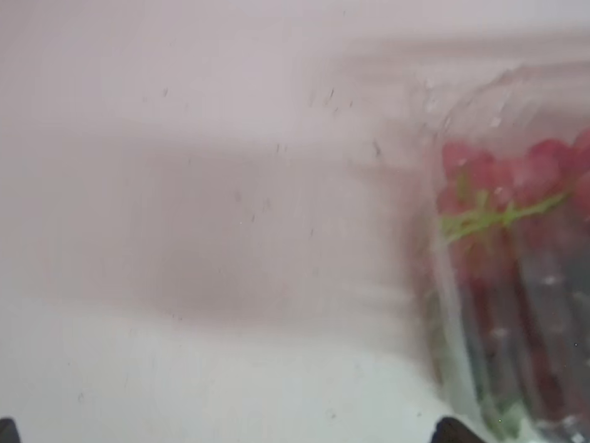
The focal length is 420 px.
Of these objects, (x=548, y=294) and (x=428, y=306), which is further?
(x=428, y=306)

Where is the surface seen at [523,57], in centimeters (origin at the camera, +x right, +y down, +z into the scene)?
(14.0, -9.8, 29.1)

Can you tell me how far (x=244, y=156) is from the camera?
0.253m

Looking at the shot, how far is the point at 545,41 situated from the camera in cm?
29.6

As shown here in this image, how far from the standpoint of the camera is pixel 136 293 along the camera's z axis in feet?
0.729

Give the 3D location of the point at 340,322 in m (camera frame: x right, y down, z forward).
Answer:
(0.021, 0.049, 0.227)

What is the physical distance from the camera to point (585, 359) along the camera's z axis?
0.177 meters

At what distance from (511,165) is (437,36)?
120 millimetres

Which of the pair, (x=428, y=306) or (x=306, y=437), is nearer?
(x=306, y=437)

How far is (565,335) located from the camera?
0.595 ft

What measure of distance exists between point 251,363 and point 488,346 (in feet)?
0.347

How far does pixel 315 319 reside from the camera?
0.745ft

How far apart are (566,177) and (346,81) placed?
126mm

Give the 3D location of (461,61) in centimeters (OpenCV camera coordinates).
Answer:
(10.2, -9.6, 28.6)

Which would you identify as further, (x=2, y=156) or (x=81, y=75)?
(x=81, y=75)

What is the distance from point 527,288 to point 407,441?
8.6 cm

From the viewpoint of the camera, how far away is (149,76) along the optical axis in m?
0.267

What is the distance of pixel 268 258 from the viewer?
0.235m

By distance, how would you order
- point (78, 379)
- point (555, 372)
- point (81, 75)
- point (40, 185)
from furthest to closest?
point (81, 75), point (40, 185), point (78, 379), point (555, 372)

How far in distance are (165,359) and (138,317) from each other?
26mm

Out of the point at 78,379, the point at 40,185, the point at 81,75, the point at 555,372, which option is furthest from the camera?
the point at 81,75

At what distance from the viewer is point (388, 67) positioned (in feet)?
0.921

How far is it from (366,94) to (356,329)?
5.32 inches
